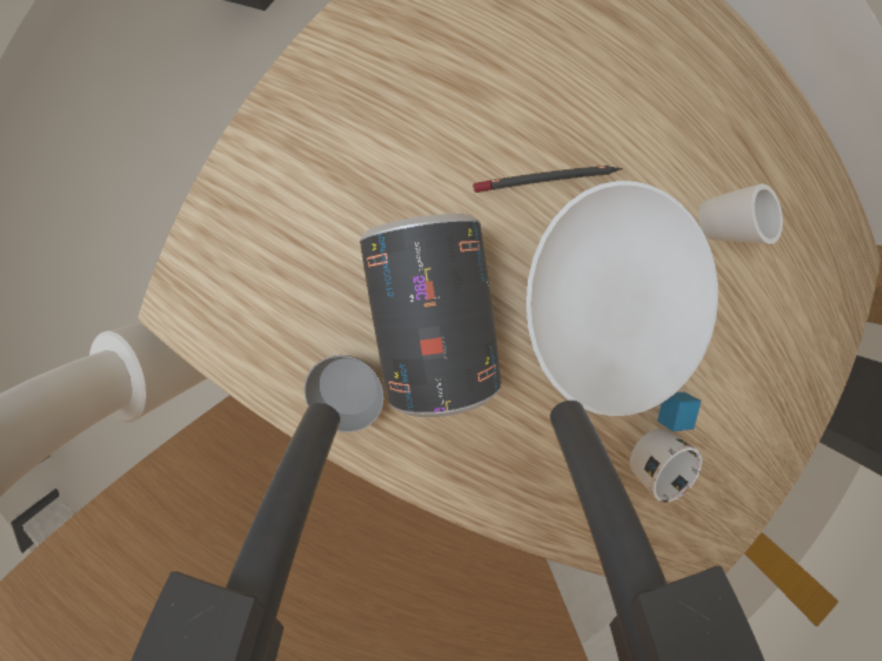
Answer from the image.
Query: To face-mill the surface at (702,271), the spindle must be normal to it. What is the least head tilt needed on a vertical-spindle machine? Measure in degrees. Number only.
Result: 58
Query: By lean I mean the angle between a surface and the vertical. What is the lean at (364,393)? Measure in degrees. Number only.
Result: 90
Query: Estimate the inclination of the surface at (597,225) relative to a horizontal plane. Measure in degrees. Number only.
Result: 37
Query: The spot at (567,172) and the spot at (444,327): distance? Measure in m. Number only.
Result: 0.157
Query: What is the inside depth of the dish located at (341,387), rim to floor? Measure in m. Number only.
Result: 0.017
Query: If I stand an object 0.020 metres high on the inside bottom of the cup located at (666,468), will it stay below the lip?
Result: yes
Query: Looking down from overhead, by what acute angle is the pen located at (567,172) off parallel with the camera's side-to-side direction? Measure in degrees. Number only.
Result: 13
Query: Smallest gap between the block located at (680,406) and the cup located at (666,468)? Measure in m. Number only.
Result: 0.008
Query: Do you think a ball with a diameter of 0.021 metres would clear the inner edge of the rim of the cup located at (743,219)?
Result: yes
